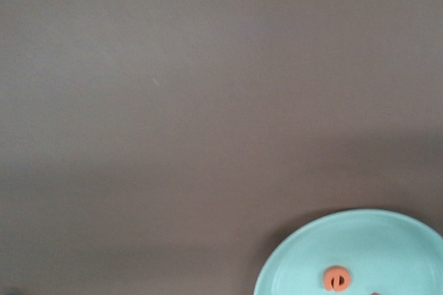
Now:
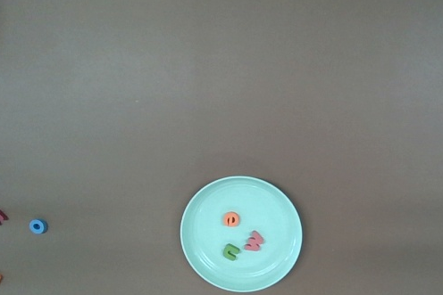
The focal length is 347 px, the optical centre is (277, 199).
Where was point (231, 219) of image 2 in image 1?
[338, 280]
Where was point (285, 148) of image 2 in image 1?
[434, 151]
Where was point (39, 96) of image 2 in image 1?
out of view
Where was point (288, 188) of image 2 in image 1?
[435, 220]
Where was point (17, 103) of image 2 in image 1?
out of view
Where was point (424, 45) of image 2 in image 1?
out of view
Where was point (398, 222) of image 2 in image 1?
out of view
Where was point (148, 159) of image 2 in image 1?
[185, 187]
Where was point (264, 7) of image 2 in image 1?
out of view
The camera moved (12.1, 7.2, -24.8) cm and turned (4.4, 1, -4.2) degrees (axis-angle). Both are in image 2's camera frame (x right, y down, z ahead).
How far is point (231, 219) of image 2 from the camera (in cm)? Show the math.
Match in image 1: (338, 280)
Lens distortion: small
Without the rotation = (338, 280) rotated by (-4.4, -1, 4.2) degrees = (326, 313)
Parallax in x = 326 - 231 = 95 px
Pixels from centre = 326 - 277 = 49 px
Depth = (focal length * move right - pixels from centre * move ahead) / parallax = (347 * 12.1 - 49 * (-24.8)) / 95 = (4198.7 - (-1215.2)) / 95 = 5413.9 / 95 = 57.0 cm
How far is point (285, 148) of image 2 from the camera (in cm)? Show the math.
Match in image 1: (434, 151)
Lens distortion: small
Without the rotation = (434, 151) rotated by (-4.4, -1, 4.2) degrees = (428, 189)
Parallax in x = 428 - 285 = 143 px
Pixels from centre = 428 - 277 = 151 px
Depth = (focal length * move right - pixels from centre * move ahead) / parallax = (347 * 12.1 - 151 * (-24.8)) / 143 = (4198.7 - (-3744.8)) / 143 = 7943.5 / 143 = 55.5 cm
